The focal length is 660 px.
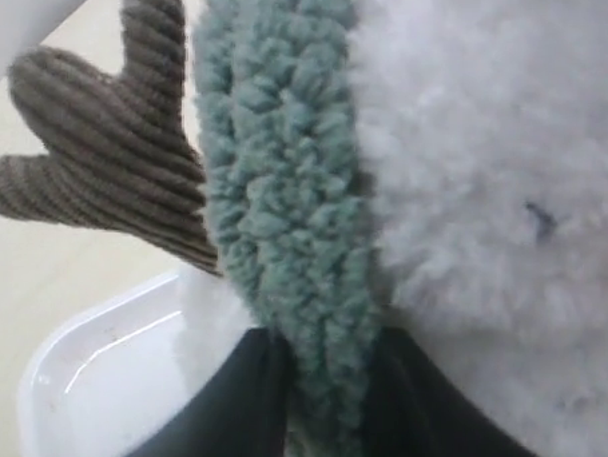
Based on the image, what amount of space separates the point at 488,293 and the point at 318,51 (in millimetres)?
49

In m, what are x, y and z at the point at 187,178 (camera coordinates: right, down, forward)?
(-0.026, -0.011, 0.147)

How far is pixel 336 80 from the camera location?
0.104 metres

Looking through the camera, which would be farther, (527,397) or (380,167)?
(527,397)

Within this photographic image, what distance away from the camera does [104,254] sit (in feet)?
1.020

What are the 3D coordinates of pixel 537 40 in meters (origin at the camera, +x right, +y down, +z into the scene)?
(0.034, -0.027, 0.095)

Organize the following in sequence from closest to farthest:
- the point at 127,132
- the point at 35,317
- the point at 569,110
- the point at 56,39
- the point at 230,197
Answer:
the point at 569,110, the point at 230,197, the point at 127,132, the point at 35,317, the point at 56,39

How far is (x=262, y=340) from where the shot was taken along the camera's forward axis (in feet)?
0.363

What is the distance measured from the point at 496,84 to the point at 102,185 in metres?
0.086

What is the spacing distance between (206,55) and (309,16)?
0.92 inches

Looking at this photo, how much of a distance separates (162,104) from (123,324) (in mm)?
153

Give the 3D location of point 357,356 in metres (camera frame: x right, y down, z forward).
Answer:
(0.009, 0.021, 0.110)

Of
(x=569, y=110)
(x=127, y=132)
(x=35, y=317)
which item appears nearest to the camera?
(x=569, y=110)

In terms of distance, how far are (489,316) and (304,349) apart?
0.032 m

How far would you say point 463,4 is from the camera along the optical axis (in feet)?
0.317

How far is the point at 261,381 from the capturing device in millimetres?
98

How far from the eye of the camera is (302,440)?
11.9 centimetres

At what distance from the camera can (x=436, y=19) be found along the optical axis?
98 millimetres

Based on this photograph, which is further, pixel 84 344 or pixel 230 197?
pixel 84 344

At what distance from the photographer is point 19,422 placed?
25.9 centimetres

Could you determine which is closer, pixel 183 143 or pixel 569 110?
pixel 569 110

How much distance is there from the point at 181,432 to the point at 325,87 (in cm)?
5.6

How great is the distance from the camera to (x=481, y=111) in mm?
97
